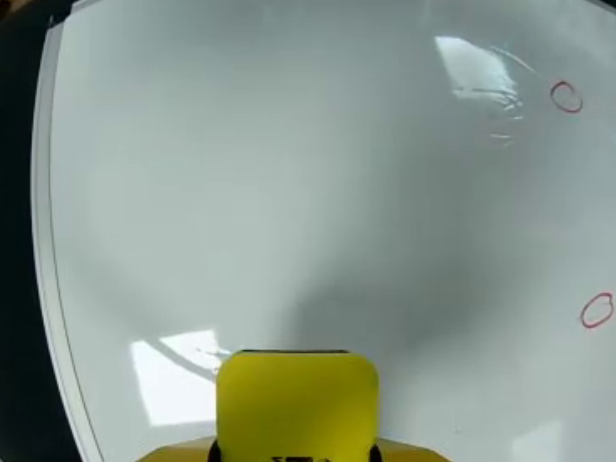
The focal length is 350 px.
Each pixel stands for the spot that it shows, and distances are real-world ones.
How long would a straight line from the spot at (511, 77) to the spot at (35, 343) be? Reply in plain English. Straight line: 14.5 inches.
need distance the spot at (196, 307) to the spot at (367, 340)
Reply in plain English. Best guess: 3.6 inches.
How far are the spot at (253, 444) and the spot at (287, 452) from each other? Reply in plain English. The distance is about 0.4 inches.
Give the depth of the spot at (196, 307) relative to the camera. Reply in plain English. Approximately 6.9 inches.
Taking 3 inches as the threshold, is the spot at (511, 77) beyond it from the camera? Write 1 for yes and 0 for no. 1
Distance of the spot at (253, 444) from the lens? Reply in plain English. About 3.3 inches from the camera.
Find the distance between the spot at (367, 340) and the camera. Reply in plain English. Somewhere near 6.9 inches.
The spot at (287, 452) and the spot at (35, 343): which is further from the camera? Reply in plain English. The spot at (35, 343) lies farther out.
